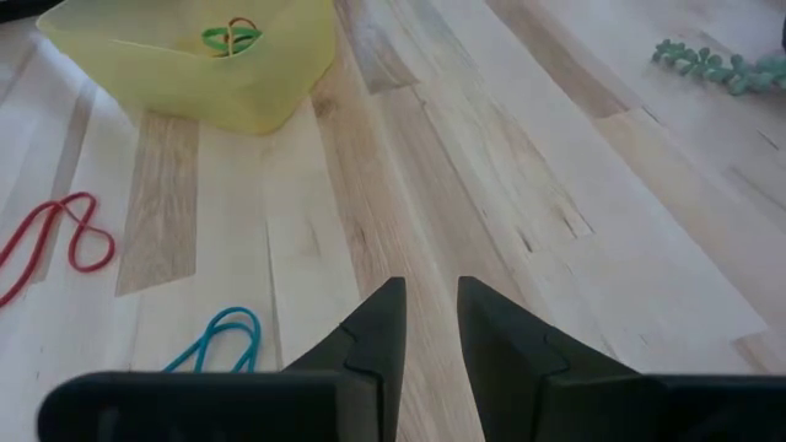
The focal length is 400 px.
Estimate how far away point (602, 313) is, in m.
0.19
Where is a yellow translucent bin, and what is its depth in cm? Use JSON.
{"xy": [258, 80], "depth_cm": 27.5}
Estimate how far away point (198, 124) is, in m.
0.30
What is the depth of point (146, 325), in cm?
21.1
